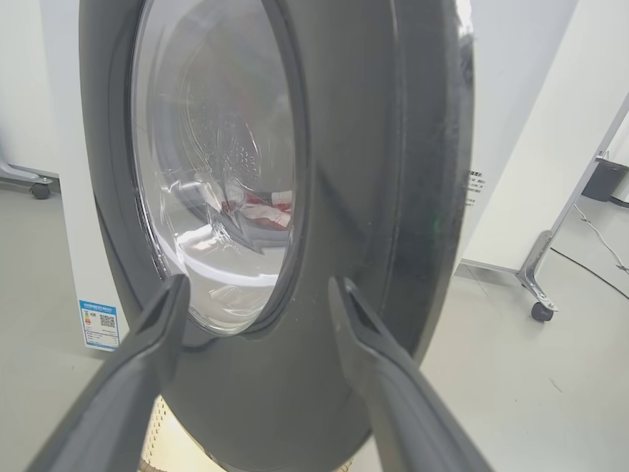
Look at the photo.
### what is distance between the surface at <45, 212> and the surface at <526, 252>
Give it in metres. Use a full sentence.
The distance from the surface at <45, 212> to the surface at <526, 252> is 1.479 metres.

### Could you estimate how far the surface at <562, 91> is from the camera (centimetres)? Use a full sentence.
Along the camera's viewing axis, the surface at <562, 91> is 92.1 centimetres out.

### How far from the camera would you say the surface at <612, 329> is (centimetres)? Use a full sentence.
From where the picture was taken, the surface at <612, 329> is about 114.5 centimetres away.

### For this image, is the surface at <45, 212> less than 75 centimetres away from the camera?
no

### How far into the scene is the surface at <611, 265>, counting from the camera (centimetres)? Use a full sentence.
The surface at <611, 265> has a depth from the camera of 164.3 centimetres.

